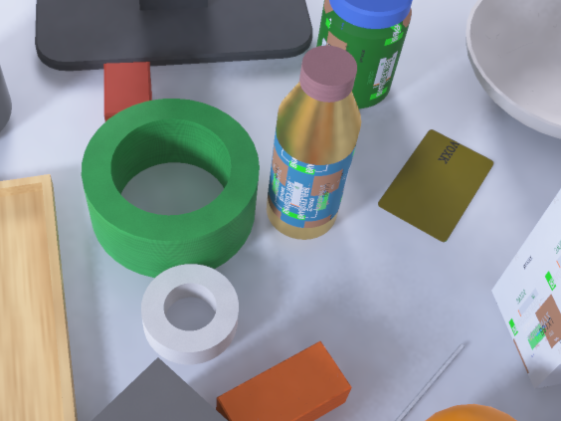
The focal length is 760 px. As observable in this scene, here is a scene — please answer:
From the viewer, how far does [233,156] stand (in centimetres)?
48.6

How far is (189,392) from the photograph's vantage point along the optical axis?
1.252 ft

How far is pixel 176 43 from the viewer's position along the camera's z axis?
23.23 inches

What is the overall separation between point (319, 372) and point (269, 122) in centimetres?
20.9

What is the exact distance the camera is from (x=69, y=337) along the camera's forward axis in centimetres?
45.9

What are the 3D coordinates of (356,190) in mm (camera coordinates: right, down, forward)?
(54, -14, 539)

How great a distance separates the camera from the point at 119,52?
0.580 m

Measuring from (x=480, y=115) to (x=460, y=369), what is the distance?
0.212 metres

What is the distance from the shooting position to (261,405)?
419mm

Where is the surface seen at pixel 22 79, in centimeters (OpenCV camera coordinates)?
(-19.6, -10.0, 57.0)

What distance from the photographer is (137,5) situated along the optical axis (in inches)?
24.01

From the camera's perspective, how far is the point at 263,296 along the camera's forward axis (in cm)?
48.6
